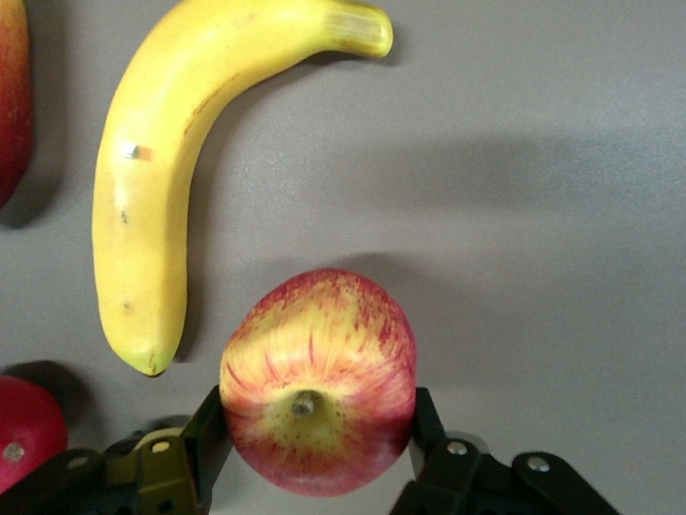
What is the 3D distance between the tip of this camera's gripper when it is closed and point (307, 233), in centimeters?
8.5

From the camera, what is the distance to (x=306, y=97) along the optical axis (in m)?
0.189

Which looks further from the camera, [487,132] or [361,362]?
[487,132]

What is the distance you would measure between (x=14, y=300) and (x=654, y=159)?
0.324 metres

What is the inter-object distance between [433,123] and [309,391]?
127 mm

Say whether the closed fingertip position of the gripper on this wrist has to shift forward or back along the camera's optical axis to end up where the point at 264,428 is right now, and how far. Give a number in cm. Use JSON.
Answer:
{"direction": "back", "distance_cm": 3.3}

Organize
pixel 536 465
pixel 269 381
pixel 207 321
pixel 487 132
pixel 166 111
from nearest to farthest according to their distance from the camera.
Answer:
pixel 536 465, pixel 269 381, pixel 166 111, pixel 487 132, pixel 207 321

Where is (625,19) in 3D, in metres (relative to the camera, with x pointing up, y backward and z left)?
(0.100, -0.171, -0.115)

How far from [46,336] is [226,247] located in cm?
11.6

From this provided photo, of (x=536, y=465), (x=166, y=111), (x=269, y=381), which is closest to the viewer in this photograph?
(x=536, y=465)

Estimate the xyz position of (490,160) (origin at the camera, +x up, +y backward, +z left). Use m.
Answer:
(0.046, -0.186, -0.065)

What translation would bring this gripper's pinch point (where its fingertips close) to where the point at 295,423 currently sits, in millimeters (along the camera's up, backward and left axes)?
(11, 32, 6)

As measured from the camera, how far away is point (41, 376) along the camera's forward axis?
0.230 meters

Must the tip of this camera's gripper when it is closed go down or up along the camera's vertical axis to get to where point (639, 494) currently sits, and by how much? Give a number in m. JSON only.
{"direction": "down", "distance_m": 0.057}

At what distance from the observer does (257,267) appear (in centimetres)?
20.7

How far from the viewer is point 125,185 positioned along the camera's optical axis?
165mm

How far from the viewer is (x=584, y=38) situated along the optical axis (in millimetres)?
173

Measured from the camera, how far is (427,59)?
0.180 m

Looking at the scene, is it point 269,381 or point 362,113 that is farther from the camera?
point 362,113

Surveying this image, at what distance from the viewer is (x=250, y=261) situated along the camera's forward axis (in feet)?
0.677

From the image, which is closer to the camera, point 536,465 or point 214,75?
point 536,465

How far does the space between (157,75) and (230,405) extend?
0.124 meters

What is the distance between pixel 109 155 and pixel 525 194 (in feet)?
0.580

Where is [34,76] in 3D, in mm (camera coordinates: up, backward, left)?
(89, -197, 149)

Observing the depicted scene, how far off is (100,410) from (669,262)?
30.1 cm

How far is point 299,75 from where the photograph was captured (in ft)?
0.614

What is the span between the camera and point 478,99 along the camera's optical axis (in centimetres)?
18.2
